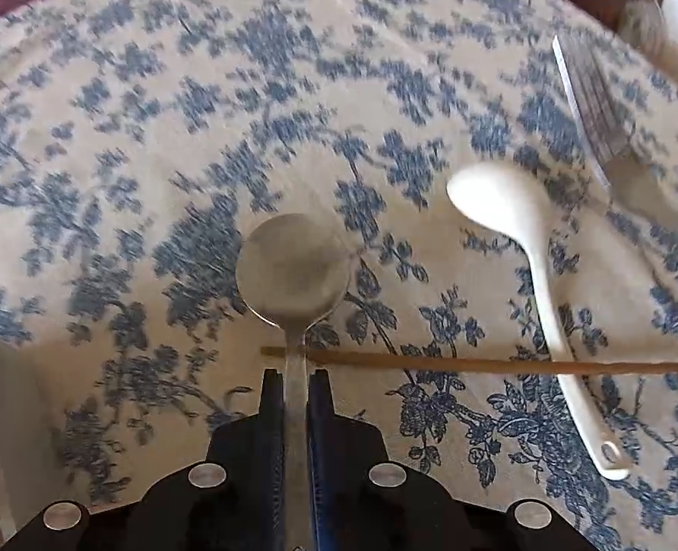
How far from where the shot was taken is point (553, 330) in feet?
0.626

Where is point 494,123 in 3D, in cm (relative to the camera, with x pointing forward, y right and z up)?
(26.8, 9.8, 9.3)

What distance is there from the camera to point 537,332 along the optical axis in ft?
0.642

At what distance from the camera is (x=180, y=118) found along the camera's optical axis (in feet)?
0.857

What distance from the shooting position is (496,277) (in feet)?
0.686

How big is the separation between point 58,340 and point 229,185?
0.377 feet

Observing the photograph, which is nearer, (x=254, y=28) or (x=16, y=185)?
(x=16, y=185)

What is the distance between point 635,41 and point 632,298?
1.596m

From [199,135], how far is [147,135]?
0.110 feet

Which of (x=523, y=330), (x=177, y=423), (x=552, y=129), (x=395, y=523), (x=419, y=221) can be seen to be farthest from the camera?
(x=552, y=129)

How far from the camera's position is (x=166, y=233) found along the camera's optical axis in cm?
21.6

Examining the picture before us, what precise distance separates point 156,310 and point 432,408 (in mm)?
124

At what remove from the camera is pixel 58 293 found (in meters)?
0.196

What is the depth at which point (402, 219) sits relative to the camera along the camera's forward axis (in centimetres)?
22.5

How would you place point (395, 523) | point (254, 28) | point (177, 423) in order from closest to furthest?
point (395, 523) < point (177, 423) < point (254, 28)

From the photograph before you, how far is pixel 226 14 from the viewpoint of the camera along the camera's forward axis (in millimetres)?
337

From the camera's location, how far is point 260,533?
71 mm

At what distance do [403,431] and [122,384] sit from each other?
115 millimetres

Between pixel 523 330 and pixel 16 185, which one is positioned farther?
pixel 16 185

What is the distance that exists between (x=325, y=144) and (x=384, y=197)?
49 mm

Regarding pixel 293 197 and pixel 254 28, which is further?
pixel 254 28

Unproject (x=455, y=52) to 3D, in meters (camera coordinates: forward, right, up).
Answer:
(0.311, 0.089, 0.163)

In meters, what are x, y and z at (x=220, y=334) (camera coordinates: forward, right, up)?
(0.190, -0.049, -0.025)
